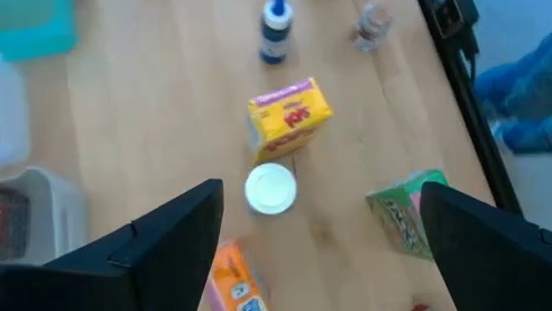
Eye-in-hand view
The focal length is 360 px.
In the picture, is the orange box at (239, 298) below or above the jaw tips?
below

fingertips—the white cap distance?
about 212 millimeters

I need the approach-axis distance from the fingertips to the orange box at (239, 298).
about 121 millimeters

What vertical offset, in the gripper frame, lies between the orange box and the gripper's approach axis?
down 158 millimeters

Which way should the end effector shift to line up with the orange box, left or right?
left

